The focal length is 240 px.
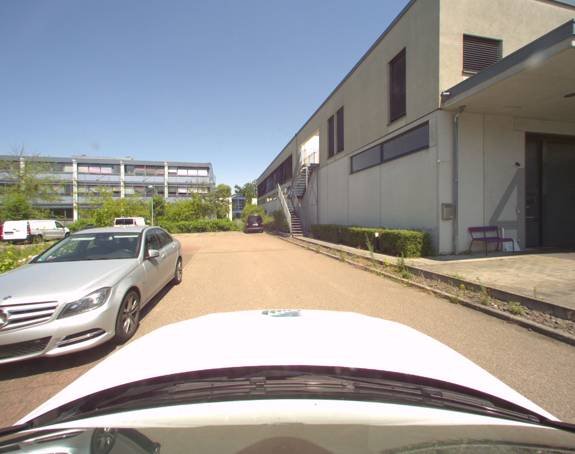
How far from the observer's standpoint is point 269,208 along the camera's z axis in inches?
1507

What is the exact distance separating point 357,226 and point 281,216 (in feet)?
30.2

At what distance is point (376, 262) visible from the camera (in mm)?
7469

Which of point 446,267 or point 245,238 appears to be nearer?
point 446,267

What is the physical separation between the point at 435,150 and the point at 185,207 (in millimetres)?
25103

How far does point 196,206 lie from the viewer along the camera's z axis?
91.7 ft

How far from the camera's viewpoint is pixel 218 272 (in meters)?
7.01

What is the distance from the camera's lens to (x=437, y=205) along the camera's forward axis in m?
8.16

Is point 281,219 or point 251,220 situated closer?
point 281,219

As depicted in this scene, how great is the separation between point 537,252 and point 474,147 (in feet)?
12.9

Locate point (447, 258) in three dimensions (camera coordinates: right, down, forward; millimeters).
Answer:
(4848, 927, 7642)

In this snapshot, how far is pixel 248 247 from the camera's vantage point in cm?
1325

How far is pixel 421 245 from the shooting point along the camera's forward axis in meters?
7.97

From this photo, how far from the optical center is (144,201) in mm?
28302

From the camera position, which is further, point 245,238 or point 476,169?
point 245,238

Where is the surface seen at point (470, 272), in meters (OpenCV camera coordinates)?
(4.17, 1.03, 5.78)

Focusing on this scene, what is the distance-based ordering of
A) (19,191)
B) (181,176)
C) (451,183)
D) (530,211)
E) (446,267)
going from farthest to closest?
(181,176), (19,191), (530,211), (451,183), (446,267)

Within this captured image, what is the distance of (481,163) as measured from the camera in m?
8.43

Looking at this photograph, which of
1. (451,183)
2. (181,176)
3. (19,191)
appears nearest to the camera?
(451,183)

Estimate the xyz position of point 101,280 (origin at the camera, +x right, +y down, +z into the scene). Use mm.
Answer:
(-2258, 639, 2886)

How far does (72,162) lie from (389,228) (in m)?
41.6

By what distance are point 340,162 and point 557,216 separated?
9446mm

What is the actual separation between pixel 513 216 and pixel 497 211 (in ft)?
2.32
